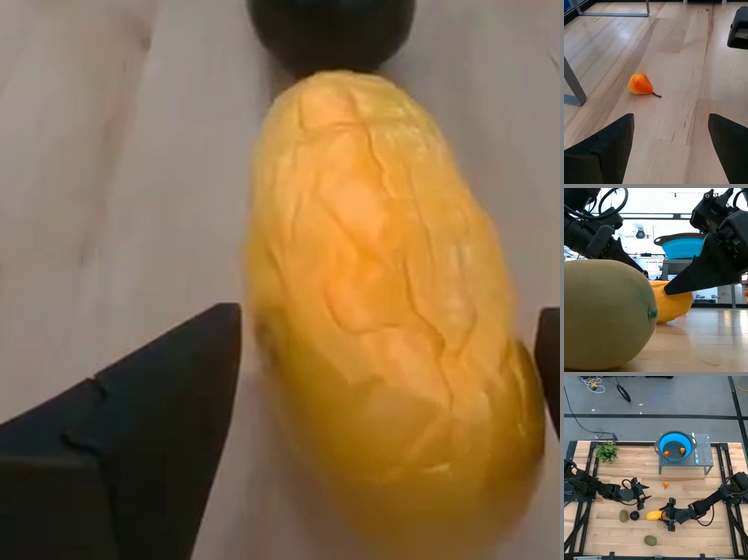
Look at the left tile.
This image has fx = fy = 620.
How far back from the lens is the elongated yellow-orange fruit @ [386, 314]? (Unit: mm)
The camera is 96 millimetres from the elongated yellow-orange fruit @ [386, 314].
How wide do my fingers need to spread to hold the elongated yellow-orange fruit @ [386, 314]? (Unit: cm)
It's about 4.5 centimetres across.
